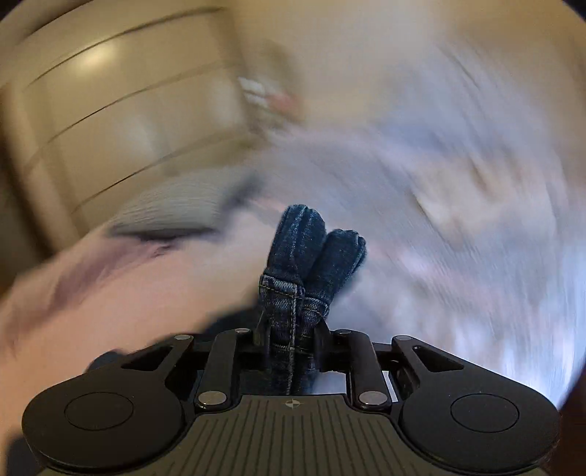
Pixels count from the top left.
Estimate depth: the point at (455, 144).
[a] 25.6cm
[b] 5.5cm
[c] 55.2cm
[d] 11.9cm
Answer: c
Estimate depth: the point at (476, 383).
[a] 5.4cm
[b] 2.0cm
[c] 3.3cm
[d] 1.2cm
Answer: a
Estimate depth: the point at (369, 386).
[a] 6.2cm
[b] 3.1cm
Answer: a
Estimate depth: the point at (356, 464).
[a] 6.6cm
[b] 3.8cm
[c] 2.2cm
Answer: b
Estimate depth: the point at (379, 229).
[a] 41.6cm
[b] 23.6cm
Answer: a
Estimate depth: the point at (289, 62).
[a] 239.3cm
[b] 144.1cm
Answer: b
